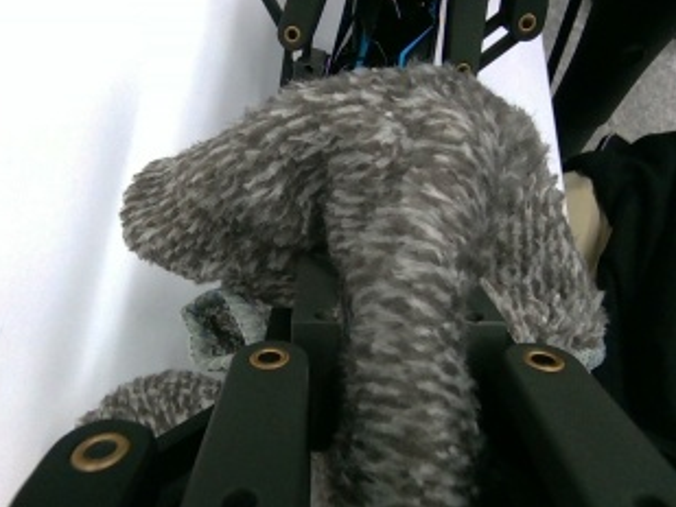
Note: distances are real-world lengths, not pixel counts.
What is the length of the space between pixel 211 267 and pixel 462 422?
60 mm

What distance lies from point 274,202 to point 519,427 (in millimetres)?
56

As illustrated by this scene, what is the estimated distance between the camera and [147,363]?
0.170 meters

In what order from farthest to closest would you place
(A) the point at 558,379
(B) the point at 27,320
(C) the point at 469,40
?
1. (B) the point at 27,320
2. (C) the point at 469,40
3. (A) the point at 558,379

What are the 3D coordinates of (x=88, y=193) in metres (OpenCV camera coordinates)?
(-0.099, -0.024, 0.187)

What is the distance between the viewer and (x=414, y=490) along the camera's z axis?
6.5cm

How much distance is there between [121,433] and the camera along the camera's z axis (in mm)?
60

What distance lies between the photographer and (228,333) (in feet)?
0.408

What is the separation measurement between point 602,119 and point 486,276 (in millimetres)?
429

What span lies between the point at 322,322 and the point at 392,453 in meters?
0.023

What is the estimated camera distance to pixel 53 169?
189 millimetres

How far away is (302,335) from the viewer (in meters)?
0.078

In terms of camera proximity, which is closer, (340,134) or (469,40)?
(340,134)

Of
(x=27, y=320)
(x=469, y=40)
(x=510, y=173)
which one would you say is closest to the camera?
(x=510, y=173)

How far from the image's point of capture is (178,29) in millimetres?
214

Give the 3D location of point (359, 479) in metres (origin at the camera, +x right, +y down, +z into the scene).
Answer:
(0.003, 0.033, 0.069)

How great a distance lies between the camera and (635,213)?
303mm

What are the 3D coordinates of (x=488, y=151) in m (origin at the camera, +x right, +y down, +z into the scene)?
(0.026, -0.018, 0.083)

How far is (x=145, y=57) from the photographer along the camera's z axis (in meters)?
0.208

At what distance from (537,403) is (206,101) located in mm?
185

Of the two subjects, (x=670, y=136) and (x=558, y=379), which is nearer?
(x=558, y=379)

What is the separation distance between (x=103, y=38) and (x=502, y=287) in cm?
20.6

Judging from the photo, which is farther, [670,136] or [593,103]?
[593,103]
